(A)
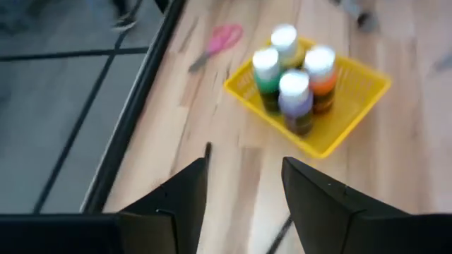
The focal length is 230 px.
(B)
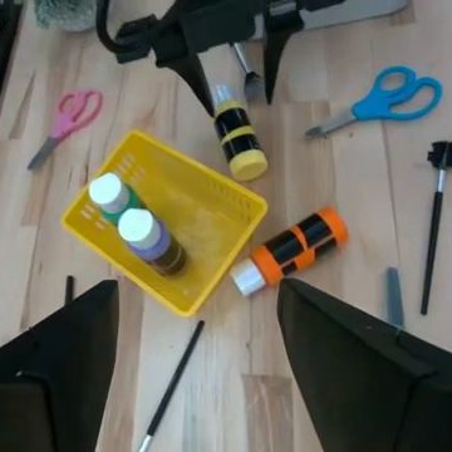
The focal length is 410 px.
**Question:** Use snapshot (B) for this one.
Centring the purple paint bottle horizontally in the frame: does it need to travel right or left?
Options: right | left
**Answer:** right

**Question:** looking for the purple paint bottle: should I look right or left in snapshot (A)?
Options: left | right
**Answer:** right

